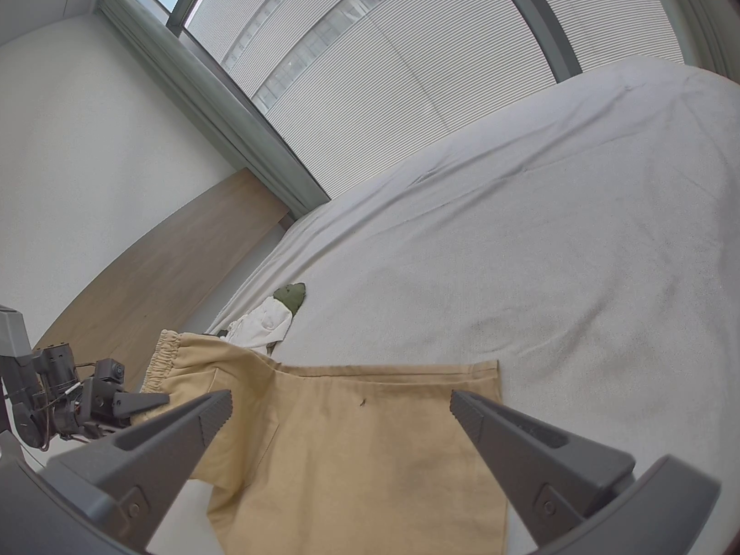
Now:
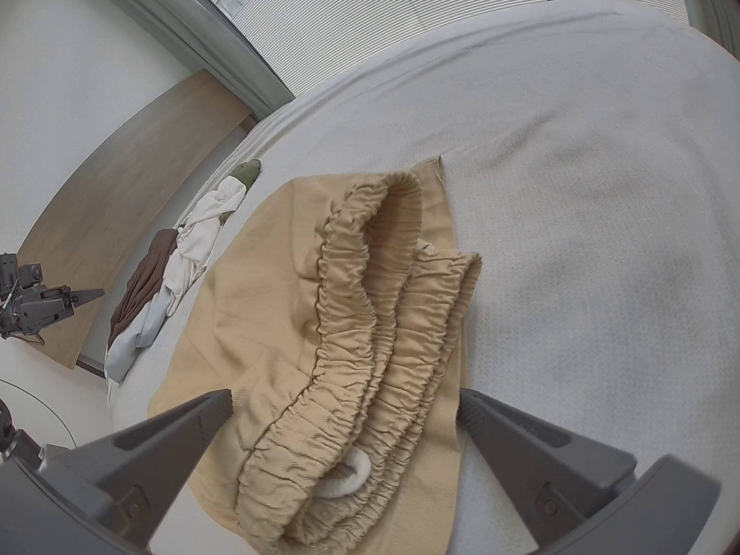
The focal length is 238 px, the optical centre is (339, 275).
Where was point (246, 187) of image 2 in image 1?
[292, 314]
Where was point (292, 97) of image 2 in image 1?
[327, 199]
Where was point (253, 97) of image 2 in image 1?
[290, 196]
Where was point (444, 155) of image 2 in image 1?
[501, 354]
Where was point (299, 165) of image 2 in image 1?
[348, 308]
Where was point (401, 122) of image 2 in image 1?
[452, 286]
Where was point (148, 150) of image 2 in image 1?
[192, 244]
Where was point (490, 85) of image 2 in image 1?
[538, 245]
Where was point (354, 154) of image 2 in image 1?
[407, 319]
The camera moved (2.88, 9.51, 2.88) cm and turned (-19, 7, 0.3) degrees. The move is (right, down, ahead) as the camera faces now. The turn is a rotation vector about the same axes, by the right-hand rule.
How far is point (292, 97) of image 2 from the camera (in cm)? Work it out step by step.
Match in image 1: (327, 199)
Lens distortion: too large to triangulate
Depth ~ 106.6 cm
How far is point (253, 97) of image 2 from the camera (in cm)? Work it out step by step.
Match in image 1: (290, 196)
Lens distortion: too large to triangulate
Depth ~ 106.3 cm
